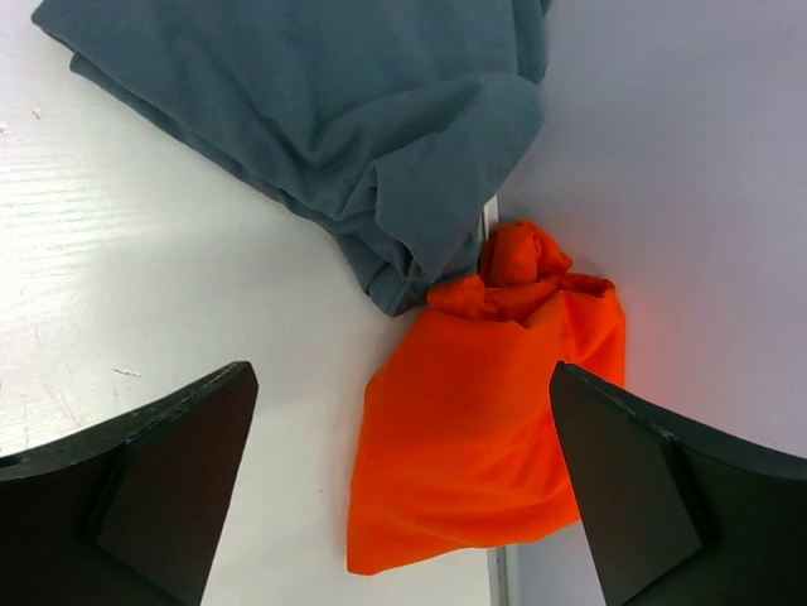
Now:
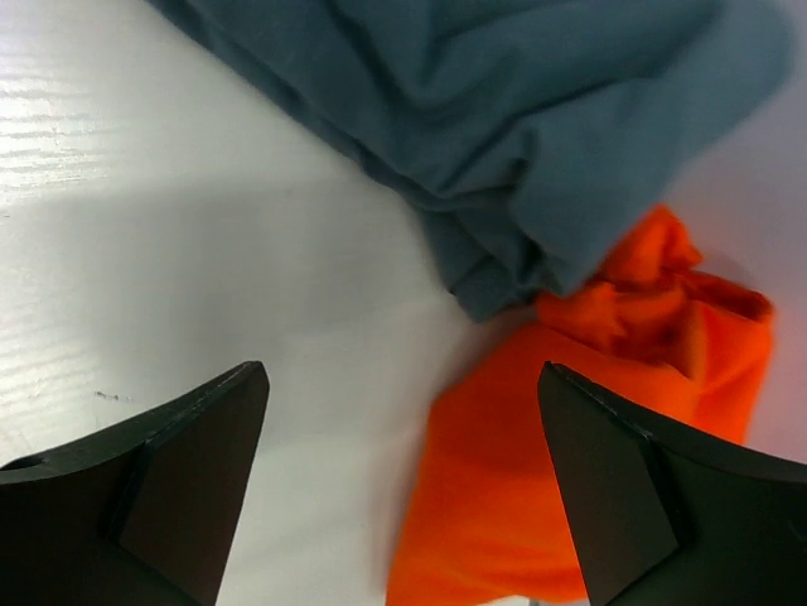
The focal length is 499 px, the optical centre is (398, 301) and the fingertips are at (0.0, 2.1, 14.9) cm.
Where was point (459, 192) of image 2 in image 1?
[348, 215]
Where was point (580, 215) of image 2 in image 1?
[419, 218]
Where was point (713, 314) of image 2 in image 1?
[572, 297]
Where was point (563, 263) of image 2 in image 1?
[419, 254]
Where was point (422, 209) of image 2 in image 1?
[335, 234]
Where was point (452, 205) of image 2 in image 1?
[349, 226]
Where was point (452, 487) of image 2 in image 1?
[391, 455]
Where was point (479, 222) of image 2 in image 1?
[371, 237]
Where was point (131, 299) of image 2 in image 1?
[143, 306]
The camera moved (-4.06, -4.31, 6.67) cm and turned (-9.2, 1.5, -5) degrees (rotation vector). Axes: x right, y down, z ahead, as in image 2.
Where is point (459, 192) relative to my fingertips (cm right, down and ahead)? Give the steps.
Same point in image 1: (348, 215)
Lens distortion: small
With the camera's turn undone = (348, 215) rotated by (9.2, -1.5, 5) degrees = (344, 124)
Parallax in x = 344 - 459 = -115 px
Pixels from centre = 344 - 398 = -54 px
Depth = (focal length · move right - pixels from centre · move ahead) / parallax = (499 · (-4.06) - (-54) · 6.67) / (-115) = (-2025.94 - (-360.18)) / (-115) = -1665.76 / (-115) = 14.5 cm
Right of the camera = (x - centre x) · depth / focal length = (459 - 398) · 14.5 / 499 = 1.8 cm
Down from the camera = (y - centre y) · depth / focal length = (192 - 301) · 14.5 / 499 = -3.2 cm
Offset = (right, down, depth) - fingertips = (1.8, -3.2, 14.5) - (0.0, 2.1, 14.9) = (1.8, -5.3, -0.4) cm
Is that point where the fingertips would close? no
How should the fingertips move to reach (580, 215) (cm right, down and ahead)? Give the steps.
Same point in image 1: (419, 218)
Lens distortion: small
With the camera's turn undone = (419, 218) rotated by (9.2, -1.5, 5) degrees = (418, 135)
Parallax in x = 418 - 580 = -162 px
Pixels from centre = 418 - 398 = 20 px
Depth = (focal length · move right - pixels from centre · move ahead) / parallax = (499 · (-4.06) - 20 · 6.67) / (-162) = (-2025.94 - 133.4) / (-162) = -2159.34 / (-162) = 13.3 cm
Right of the camera = (x - centre x) · depth / focal length = (580 - 398) · 13.3 / 499 = 4.9 cm
Down from the camera = (y - centre y) · depth / focal length = (215 - 301) · 13.3 / 499 = -2.3 cm
Offset = (right, down, depth) - fingertips = (4.9, -2.3, 13.3) - (0.0, 2.1, 14.9) = (4.9, -4.4, -1.6) cm
Is that point where the fingertips would close? no
